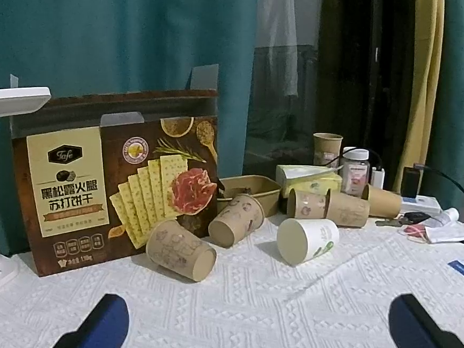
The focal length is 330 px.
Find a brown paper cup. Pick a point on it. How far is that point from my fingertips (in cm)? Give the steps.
Where the fingertips would meet: at (257, 287), depth ≈ 13.1 cm
Brown paper cup: at (174, 248), depth ≈ 43.9 cm
Ahead = object depth - fingertip depth = 43.9 - 13.1 = 30.8 cm
Right of the fingertips ≈ -11.6 cm
Down from the fingertips ≈ 2.9 cm
Straight-line distance = √(ahead² + right² + down²) = √(30.8² + (-11.6)² + 2.9²) = 33.0 cm
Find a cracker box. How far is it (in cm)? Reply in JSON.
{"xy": [108, 166], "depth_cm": 43.6}
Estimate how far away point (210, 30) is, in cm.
54.7
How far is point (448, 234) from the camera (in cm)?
58.2
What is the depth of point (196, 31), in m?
0.55
